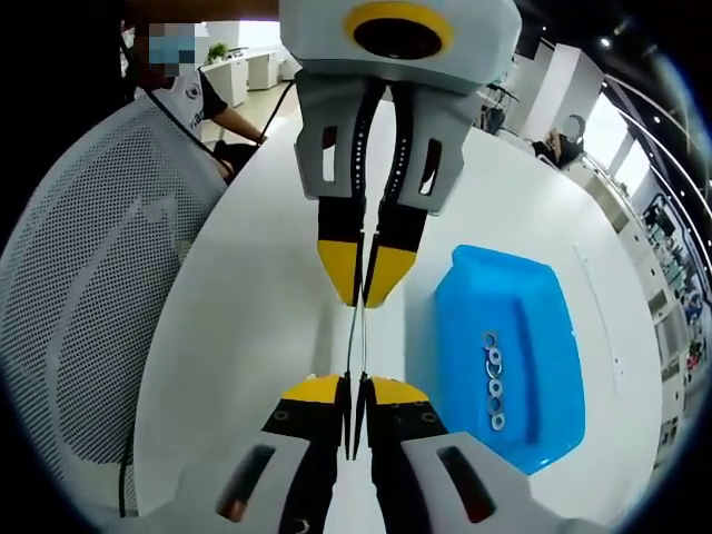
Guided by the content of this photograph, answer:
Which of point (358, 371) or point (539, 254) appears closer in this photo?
point (358, 371)

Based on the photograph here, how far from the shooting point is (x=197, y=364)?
0.132 meters

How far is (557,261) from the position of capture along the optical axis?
0.859 ft

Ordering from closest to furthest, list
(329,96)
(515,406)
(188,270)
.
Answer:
(329,96) < (515,406) < (188,270)

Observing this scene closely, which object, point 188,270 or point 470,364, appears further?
point 188,270

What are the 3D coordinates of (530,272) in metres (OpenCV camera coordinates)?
(0.157, 0.000, 0.173)

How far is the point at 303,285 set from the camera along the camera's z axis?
0.603 feet

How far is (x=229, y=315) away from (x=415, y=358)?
0.472ft

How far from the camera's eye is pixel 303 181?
105 millimetres

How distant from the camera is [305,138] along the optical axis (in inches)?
3.70

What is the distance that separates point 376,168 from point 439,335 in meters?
0.230

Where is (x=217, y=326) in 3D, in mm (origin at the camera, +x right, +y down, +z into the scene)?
(-106, 41, 152)

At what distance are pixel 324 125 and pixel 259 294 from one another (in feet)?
0.436

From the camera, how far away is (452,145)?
0.292 ft

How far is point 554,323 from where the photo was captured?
15.3 centimetres

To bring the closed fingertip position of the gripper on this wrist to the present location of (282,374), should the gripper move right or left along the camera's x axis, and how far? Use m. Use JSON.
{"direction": "left", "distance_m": 0.055}

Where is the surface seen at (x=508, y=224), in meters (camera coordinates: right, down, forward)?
(0.216, -0.069, 0.283)

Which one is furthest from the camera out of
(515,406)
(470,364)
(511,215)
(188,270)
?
(511,215)

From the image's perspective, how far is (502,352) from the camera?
17.0 cm

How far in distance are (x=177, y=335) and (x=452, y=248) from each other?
267 millimetres

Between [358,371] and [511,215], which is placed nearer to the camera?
[358,371]

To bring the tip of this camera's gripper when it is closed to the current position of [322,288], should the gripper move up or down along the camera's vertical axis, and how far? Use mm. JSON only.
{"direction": "up", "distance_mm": 49}

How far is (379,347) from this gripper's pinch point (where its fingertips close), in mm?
41

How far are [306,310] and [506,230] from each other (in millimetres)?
275

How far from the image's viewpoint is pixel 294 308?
0.563 ft

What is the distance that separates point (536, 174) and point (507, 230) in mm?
395

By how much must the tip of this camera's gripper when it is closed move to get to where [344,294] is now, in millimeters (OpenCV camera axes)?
(-12, -49, 11)
